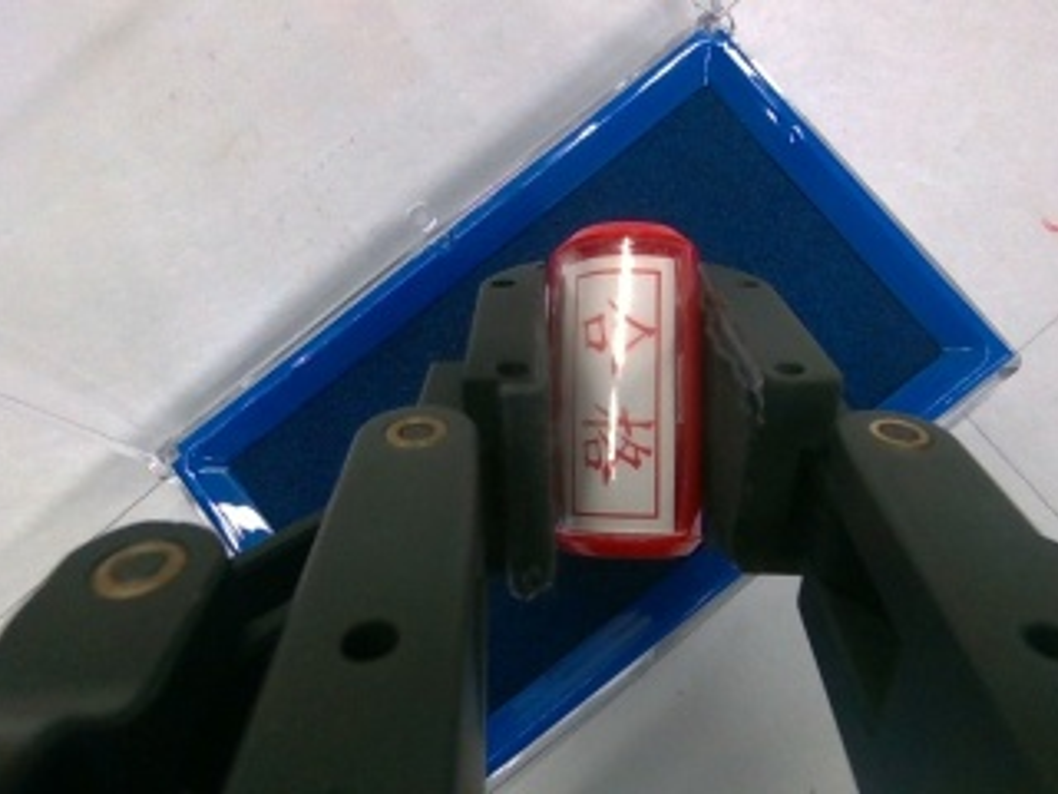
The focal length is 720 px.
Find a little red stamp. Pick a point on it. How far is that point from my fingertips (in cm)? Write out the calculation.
Where the fingertips would meet: pixel (600, 366), depth ≈ 10.8 cm
Little red stamp: pixel (626, 398), depth ≈ 10.1 cm
Ahead = object depth - fingertip depth = 10.1 - 10.8 = -0.7 cm
Right of the fingertips ≈ 0.3 cm
Down from the fingertips ≈ 0.5 cm
Distance = sqrt(ahead^2 + right^2 + down^2) = sqrt((-0.7)^2 + 0.3^2 + 0.5^2) = 0.9 cm
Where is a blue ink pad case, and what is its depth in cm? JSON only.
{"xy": [795, 246], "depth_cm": 13.1}
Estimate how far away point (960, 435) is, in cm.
14.0
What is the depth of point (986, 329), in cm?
12.5
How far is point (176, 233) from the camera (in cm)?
15.6
